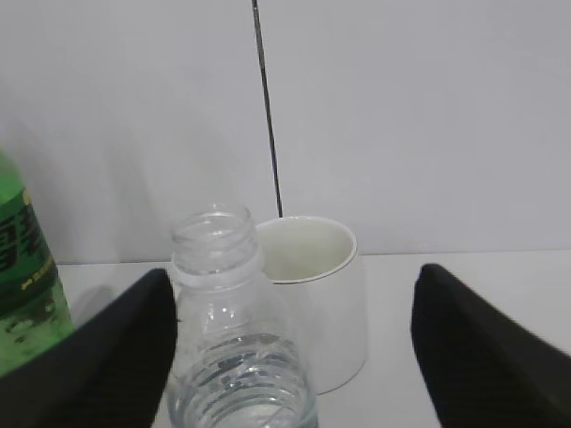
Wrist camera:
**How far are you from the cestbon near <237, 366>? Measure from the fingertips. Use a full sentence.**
Distance from the claw tips to the cestbon near <237, 366> is estimated at 5.9 cm.

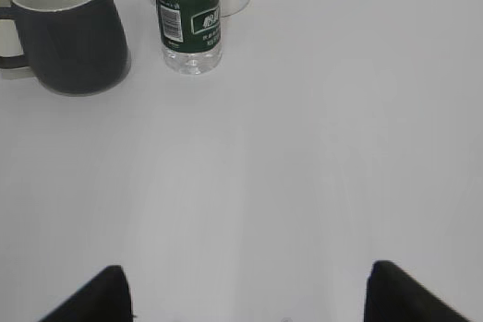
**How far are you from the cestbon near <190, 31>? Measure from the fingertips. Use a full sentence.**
Distance from the claw tips to the cestbon near <190, 31> is estimated at 32.7 cm.

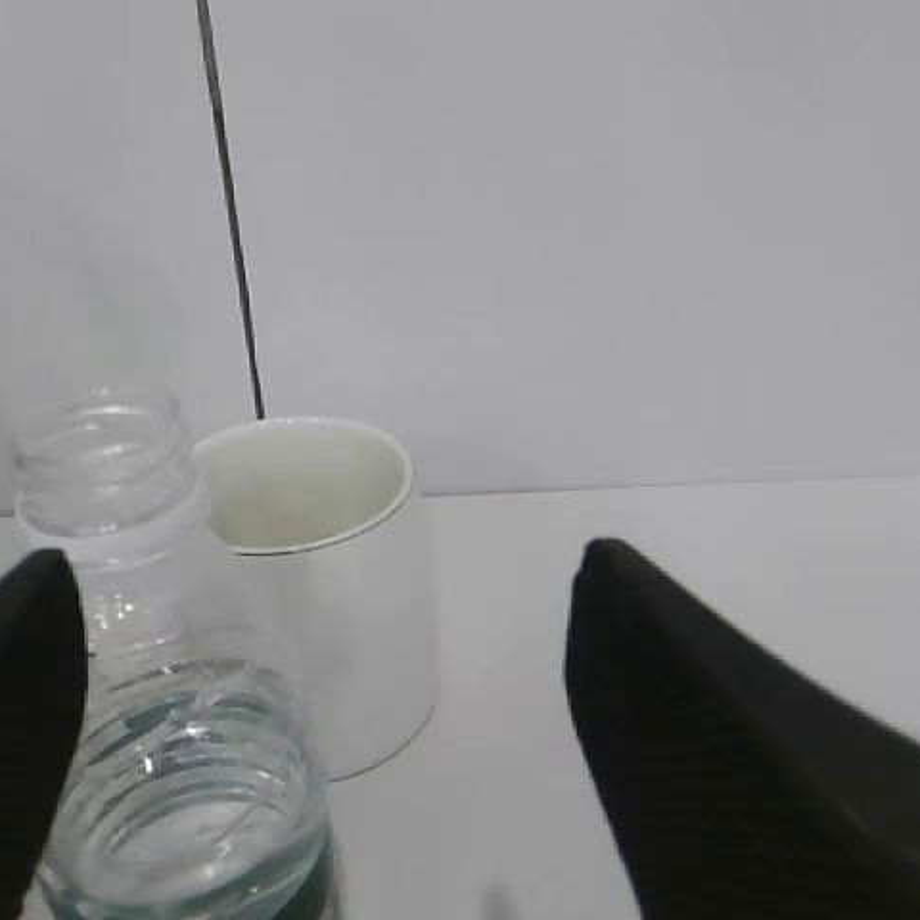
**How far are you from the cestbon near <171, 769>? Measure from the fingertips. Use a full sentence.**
Distance from the claw tips to the cestbon near <171, 769> is estimated at 6.2 cm.

